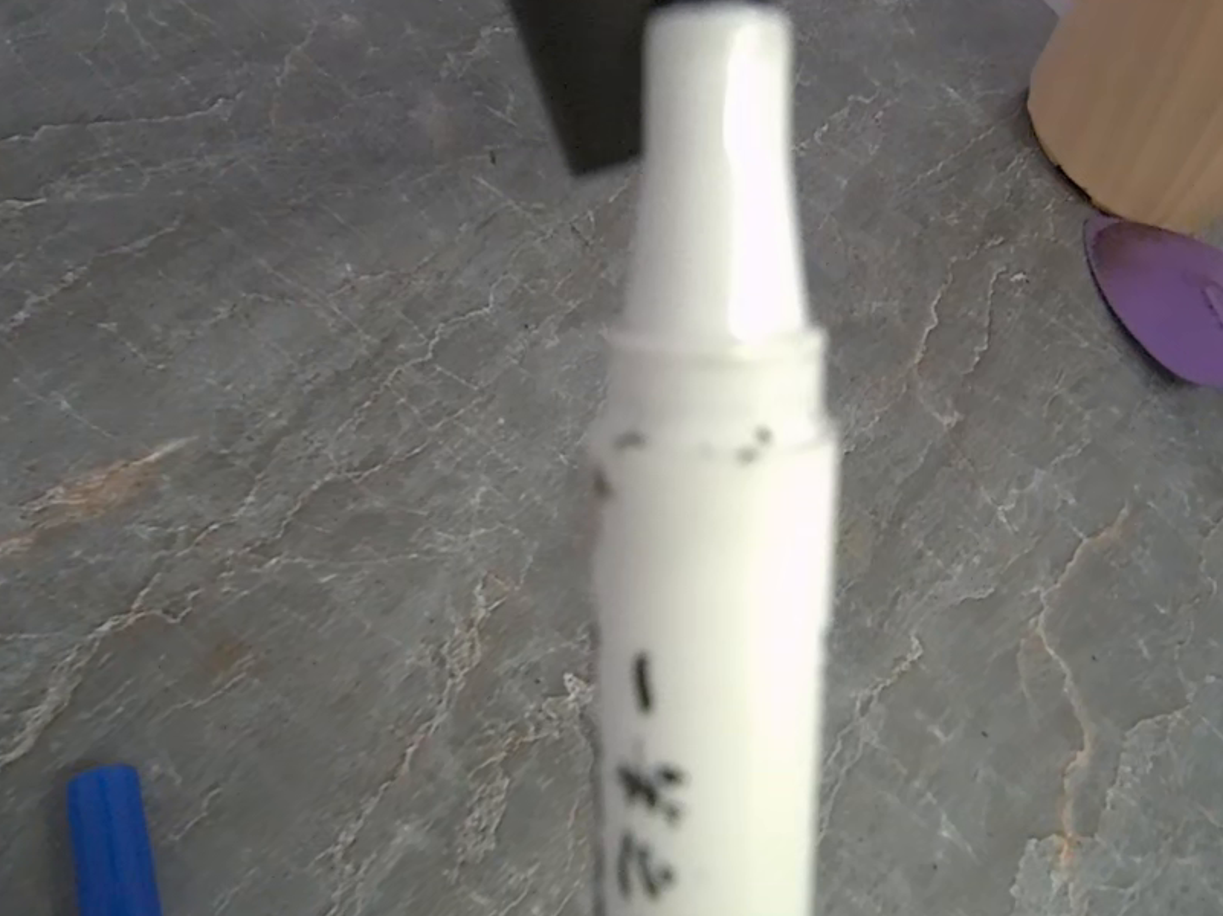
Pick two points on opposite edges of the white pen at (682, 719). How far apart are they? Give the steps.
Actual size ≈ 1.2 cm
Edge pixels: (598, 721), (819, 718)
Apparent size = √((819 - 598)² + (721 - 718)²) = 221 px
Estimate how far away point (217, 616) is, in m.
0.239
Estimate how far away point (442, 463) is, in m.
0.280
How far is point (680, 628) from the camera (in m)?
0.051
